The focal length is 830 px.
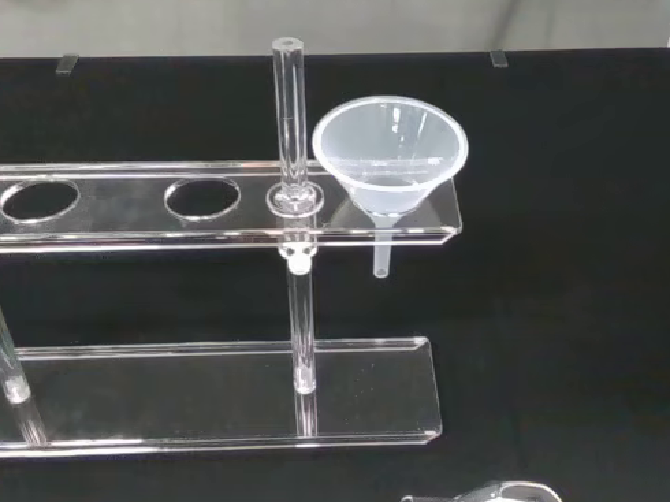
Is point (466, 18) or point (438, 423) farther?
point (466, 18)

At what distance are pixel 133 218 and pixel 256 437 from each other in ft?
0.641

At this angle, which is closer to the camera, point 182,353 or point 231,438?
point 231,438

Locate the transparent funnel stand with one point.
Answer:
(190, 387)

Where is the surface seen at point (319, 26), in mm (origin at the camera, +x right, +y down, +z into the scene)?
(-24, -347, 1289)

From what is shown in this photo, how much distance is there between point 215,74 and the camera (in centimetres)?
100.6

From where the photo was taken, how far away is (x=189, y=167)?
528 mm

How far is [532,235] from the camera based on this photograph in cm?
76.9

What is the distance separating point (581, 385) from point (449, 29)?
2.625 feet

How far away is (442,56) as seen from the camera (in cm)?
104.3

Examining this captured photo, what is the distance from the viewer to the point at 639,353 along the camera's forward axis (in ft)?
2.154

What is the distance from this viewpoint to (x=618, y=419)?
1.992 ft

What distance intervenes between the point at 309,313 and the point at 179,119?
0.430 m

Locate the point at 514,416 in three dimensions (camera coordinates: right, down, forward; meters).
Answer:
(0.132, 0.121, 0.611)

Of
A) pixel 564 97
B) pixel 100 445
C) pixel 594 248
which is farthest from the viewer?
pixel 564 97

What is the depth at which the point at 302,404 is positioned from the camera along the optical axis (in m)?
0.618

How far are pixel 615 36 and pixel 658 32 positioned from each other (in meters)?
0.066

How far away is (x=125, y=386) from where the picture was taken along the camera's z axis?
0.636 meters
